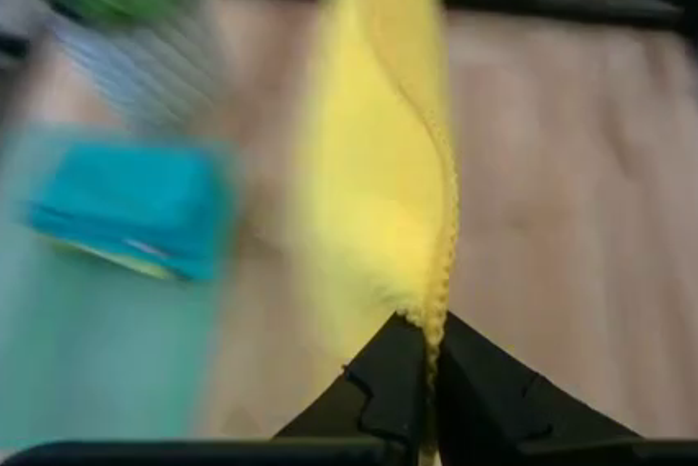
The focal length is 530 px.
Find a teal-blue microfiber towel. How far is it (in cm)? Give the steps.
Position in the image: (131, 199)
Endpoints: (36, 193), (226, 217)
Size in pixels = √((226 − 36)² + (217 − 193)²) = 192 px
Actual size ≈ 14.9 cm
Distance = focal length × actual size ÷ size in pixels = 530 × 14.9 ÷ 192 = 41.1 cm
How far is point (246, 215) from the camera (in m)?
0.48
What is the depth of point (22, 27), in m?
0.55
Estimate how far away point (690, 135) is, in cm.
54.7
